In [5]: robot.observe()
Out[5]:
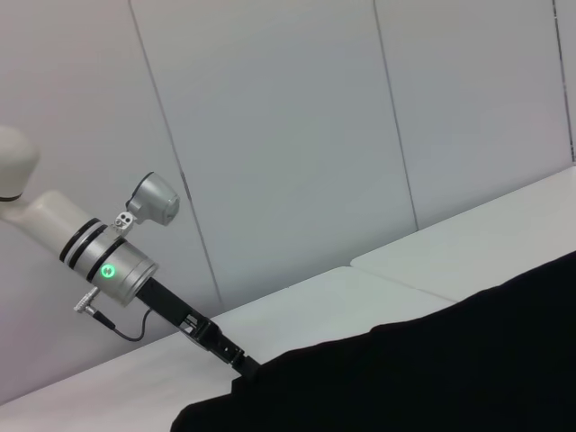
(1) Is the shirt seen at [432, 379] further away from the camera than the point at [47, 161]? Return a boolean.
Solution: False
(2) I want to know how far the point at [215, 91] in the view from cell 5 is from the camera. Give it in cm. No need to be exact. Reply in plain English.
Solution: Around 86 cm.
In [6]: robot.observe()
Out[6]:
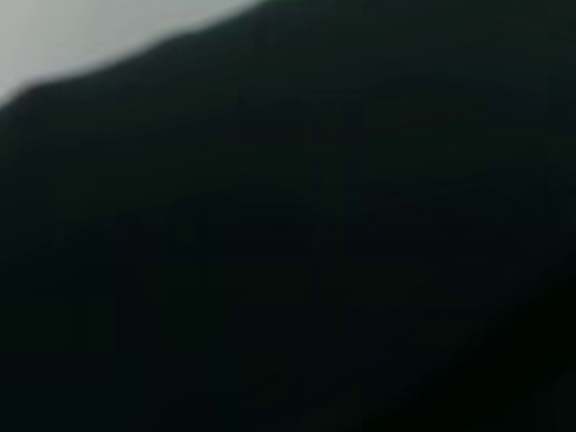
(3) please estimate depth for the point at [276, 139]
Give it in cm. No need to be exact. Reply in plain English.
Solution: I'd estimate 51 cm.
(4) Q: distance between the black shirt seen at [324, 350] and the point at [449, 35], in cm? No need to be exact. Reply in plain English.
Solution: 17 cm or so.
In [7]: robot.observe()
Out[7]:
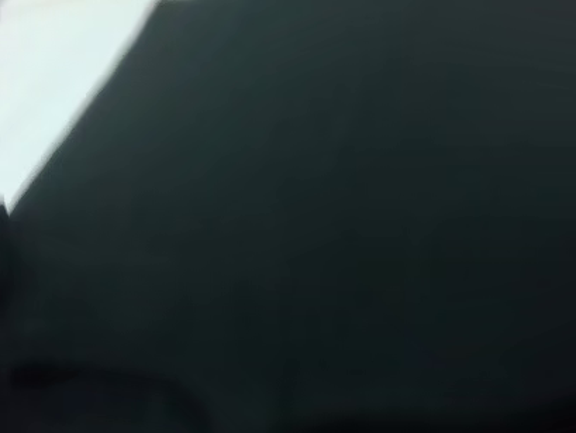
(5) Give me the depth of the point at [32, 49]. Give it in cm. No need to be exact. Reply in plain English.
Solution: About 82 cm.
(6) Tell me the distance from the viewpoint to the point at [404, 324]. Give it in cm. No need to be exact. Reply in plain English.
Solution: Close to 33 cm.
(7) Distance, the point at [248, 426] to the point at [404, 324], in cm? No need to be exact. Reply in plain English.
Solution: That's roughly 7 cm.
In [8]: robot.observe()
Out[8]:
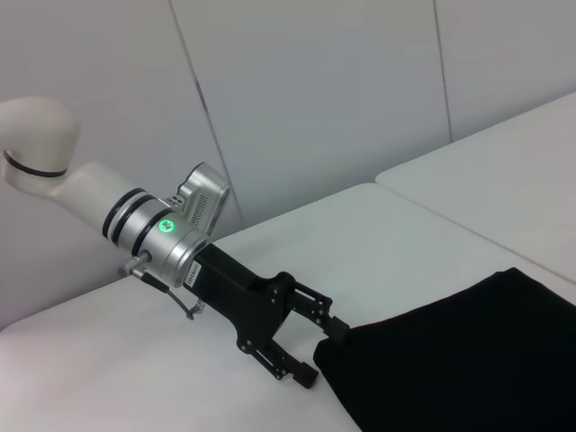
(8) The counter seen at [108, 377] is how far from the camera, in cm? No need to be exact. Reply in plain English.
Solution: 60 cm.
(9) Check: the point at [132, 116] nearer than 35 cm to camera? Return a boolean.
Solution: False
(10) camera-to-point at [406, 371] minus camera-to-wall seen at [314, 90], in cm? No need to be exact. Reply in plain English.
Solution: I'd say -39 cm.
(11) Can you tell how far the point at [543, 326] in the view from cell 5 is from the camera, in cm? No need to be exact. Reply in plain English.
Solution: Somewhere near 57 cm.
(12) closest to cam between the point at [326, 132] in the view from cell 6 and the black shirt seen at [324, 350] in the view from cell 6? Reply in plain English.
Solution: The black shirt seen at [324, 350] in the view from cell 6 is in front.
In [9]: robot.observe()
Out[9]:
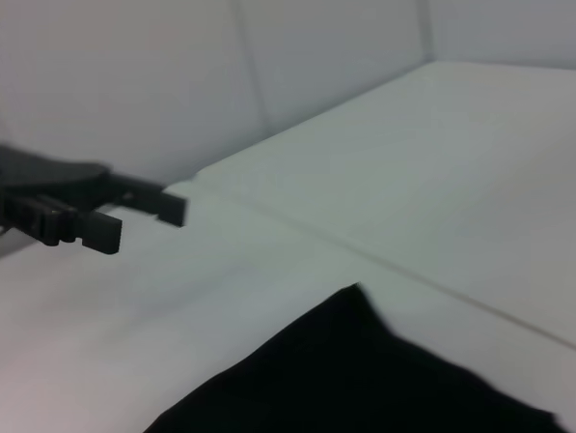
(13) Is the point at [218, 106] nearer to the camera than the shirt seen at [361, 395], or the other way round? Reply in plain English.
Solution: The shirt seen at [361, 395] is in front.
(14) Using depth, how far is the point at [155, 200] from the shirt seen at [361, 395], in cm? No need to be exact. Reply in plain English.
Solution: approx 23 cm
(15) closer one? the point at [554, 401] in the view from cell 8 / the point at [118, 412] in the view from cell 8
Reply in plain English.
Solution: Pretty sure it's the point at [554, 401] in the view from cell 8.
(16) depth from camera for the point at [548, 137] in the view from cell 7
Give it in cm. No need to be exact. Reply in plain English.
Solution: That's 35 cm.
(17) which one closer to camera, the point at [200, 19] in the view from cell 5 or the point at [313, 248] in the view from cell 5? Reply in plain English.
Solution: The point at [200, 19] in the view from cell 5 is in front.
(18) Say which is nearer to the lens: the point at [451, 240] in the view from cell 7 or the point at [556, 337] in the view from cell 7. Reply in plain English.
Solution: Looks like the point at [556, 337] in the view from cell 7.
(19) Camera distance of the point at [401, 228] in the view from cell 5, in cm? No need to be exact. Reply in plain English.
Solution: It's roughly 103 cm from the lens.
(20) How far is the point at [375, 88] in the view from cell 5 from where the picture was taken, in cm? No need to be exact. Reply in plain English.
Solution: Depth: 96 cm.
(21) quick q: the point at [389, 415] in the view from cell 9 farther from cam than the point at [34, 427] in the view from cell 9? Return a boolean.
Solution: False
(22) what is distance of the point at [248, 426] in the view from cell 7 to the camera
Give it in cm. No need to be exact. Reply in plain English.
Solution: It's roughly 33 cm from the lens.
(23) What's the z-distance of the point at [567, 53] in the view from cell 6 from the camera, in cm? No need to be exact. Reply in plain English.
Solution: About 44 cm.
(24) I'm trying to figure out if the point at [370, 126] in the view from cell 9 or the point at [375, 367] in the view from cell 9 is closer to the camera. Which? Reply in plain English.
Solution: The point at [375, 367] in the view from cell 9.
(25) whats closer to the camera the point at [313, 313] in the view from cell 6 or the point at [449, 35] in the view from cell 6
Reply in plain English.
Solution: The point at [313, 313] in the view from cell 6 is closer to the camera.
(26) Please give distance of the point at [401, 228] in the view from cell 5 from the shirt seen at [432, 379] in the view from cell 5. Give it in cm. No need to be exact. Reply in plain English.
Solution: About 52 cm apart.
